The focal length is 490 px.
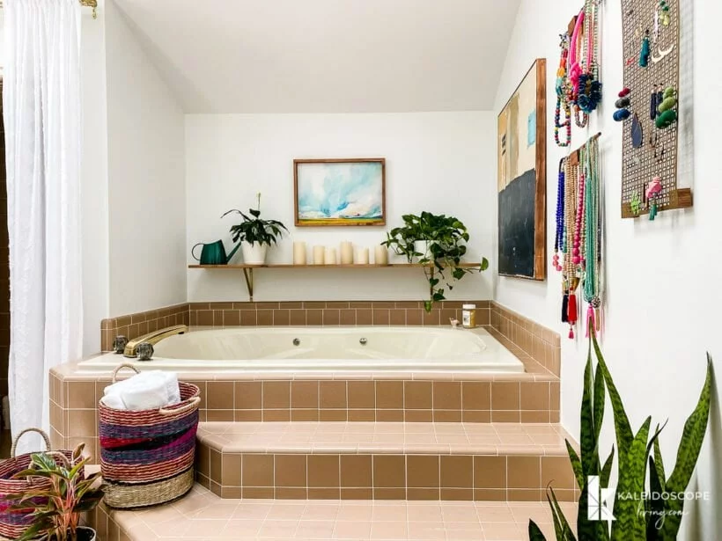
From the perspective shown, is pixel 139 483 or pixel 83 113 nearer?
pixel 139 483

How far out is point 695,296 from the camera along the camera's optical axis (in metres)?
1.06

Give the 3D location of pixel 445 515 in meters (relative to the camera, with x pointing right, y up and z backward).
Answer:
(0.29, -0.86, -1.70)

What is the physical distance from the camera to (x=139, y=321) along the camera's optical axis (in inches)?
109

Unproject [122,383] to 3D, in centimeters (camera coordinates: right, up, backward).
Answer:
(-89, -42, -183)

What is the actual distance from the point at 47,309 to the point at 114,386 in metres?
0.88

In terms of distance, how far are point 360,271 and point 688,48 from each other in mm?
2576

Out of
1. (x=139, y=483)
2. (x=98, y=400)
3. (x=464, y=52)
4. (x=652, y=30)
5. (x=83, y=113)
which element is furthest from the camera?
(x=464, y=52)

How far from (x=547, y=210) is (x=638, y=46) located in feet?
3.00

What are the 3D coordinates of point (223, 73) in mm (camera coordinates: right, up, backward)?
(-874, 1252, -3092)

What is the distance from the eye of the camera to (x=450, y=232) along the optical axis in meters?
3.19

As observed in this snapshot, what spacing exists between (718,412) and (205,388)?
1.81m

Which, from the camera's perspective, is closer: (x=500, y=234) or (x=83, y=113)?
(x=83, y=113)

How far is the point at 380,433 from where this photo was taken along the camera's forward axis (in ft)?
6.45

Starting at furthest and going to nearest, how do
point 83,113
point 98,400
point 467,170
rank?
1. point 467,170
2. point 83,113
3. point 98,400

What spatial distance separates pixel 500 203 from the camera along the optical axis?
10.1ft

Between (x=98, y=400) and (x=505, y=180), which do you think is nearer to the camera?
(x=98, y=400)

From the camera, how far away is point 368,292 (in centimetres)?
349

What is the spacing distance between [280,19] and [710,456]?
2.75 metres

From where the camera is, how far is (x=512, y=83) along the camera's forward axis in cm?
278

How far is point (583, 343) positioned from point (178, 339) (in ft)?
7.15

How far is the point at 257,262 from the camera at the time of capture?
3297mm

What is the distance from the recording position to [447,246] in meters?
3.27
